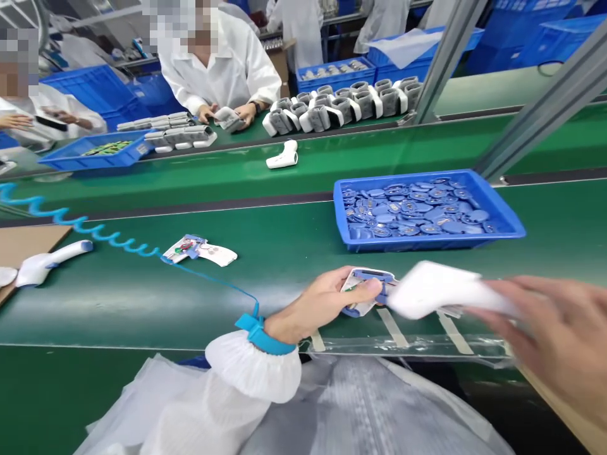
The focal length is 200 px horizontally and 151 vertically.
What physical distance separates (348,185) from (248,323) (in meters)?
0.35

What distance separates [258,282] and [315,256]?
0.12 metres

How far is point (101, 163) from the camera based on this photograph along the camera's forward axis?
2.065ft

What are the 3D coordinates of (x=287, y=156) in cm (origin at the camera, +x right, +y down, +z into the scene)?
(-4.5, -26.5, 54.3)

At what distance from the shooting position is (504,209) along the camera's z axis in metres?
0.31

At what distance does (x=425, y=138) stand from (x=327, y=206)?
0.48 m

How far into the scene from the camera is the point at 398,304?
0.734ft

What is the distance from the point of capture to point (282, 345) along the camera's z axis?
226 millimetres

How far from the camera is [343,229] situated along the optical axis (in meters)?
0.32

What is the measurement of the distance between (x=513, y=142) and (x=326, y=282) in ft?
1.32

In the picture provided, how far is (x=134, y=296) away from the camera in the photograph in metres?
0.38

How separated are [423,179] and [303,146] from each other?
1.582 ft

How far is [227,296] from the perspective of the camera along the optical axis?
358 mm

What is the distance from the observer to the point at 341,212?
344mm

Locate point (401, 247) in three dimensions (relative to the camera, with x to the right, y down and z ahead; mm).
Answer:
(166, 45, 345)

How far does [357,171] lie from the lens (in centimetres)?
80.9

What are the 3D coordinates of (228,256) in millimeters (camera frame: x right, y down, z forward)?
(-150, 75, 387)
